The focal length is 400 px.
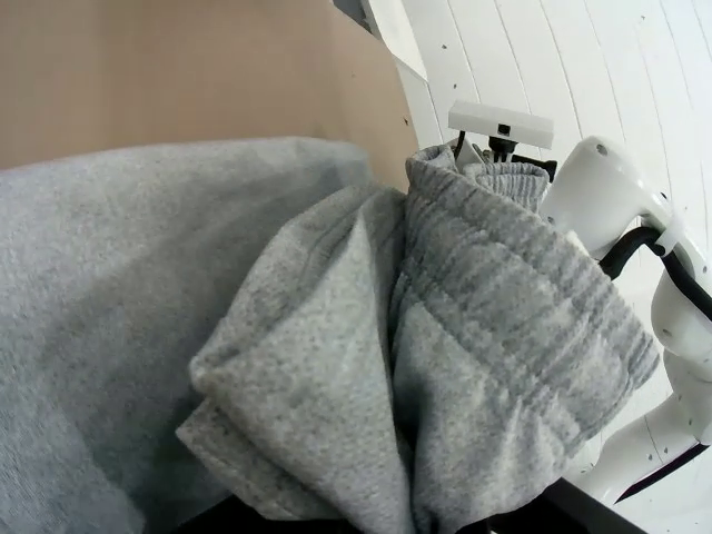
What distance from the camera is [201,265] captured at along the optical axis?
153 mm

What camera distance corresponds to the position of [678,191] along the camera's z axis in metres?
1.326

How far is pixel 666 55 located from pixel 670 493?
221.7cm

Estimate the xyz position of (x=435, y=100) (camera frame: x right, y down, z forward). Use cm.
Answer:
(31.5, -67.3, 146.1)

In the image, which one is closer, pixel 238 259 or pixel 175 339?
pixel 175 339

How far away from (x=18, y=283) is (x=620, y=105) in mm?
1796

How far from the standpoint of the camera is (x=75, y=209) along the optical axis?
104mm

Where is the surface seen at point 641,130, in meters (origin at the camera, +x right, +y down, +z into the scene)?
(1.177, -0.582, 1.285)

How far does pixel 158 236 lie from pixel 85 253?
33 mm

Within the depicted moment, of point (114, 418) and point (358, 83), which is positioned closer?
point (114, 418)

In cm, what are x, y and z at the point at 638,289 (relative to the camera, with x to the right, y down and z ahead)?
(121.9, 7.6, 143.4)

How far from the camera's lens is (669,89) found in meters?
1.171

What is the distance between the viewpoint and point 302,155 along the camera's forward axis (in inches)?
9.69

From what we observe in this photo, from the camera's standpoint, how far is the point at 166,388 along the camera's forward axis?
0.127 meters

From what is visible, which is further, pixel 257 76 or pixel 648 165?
pixel 648 165

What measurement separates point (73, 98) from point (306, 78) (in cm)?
20.8

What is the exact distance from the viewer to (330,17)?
1.206ft

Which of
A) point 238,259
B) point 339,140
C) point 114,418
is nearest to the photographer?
point 114,418

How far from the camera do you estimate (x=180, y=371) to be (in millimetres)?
135

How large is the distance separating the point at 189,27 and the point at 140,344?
0.154 meters

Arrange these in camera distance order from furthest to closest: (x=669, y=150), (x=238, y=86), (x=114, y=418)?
1. (x=669, y=150)
2. (x=238, y=86)
3. (x=114, y=418)

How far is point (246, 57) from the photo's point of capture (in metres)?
0.210

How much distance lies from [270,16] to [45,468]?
0.962ft
